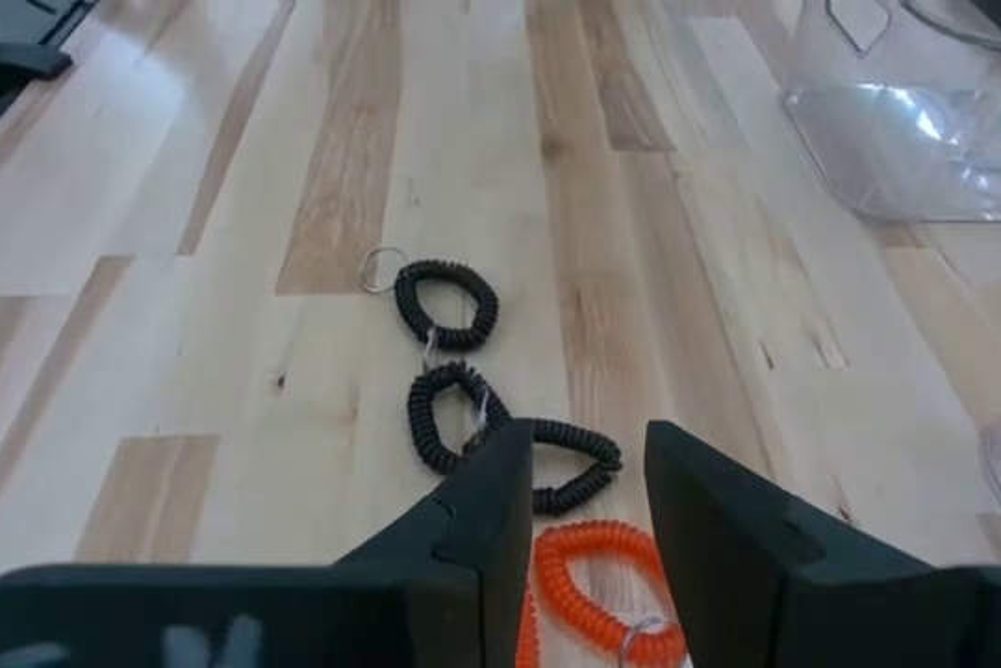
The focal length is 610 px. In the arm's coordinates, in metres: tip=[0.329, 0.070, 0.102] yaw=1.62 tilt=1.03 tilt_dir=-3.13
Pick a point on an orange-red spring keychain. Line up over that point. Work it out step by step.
Orange-red spring keychain: pixel (586, 539)
Going straight down, the gripper lands at: (539, 609)
Error right in the image ≈ 0.017 m
Error up in the image ≈ 0.023 m
Image right, in the arm's axes = (cos(yaw), sin(yaw)) = (cos(1.62), sin(1.62)) = (-0.049, 0.999)
Image up, in the arm's axes = (-sin(yaw), cos(yaw)) = (-0.999, -0.049)
Move = error right * image right + error up * image up = 0.017 * (-0.049, 0.999) + 0.023 * (-0.999, -0.049) = (-0.024, 0.016) m
New position = tip + move = (0.329, 0.070) + (-0.024, 0.016) = (0.305, 0.086) m
Distance to move = sqrt((-0.024)^2 + 0.016^2) = 0.029 m
Lined up before moving (within 0.02 m)? 0.029 >= 0.02, so no
